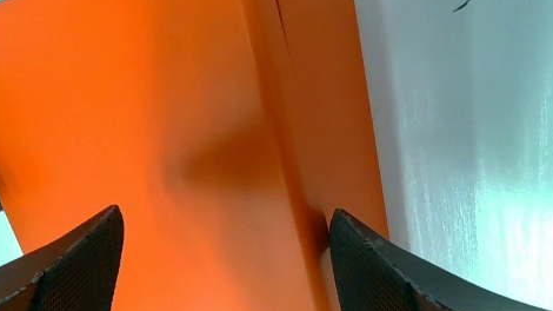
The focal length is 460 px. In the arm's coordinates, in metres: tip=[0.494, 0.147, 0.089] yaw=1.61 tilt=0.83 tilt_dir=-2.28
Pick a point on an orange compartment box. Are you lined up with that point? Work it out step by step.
Orange compartment box: pixel (175, 79)
Going straight down, the gripper lands at: (233, 215)
Error right in the image ≈ -0.019 m
Error up in the image ≈ 0.044 m
Image right, in the arm's axes = (cos(yaw), sin(yaw)) = (cos(1.61), sin(1.61)) = (-0.039, 0.999)
Image up, in the arm's axes = (-sin(yaw), cos(yaw)) = (-0.999, -0.039)
Move = error right * image right + error up * image up = -0.019 * (-0.039, 0.999) + 0.044 * (-0.999, -0.039) = (-0.043, -0.021) m
Target = tip + move = (0.494, 0.147) + (-0.043, -0.021) = (0.451, 0.126) m
Distance to move = sqrt((-0.043)^2 + (-0.021)^2) = 0.048 m
Lined up (within 0.02 m)? 0.048 >= 0.02, so no
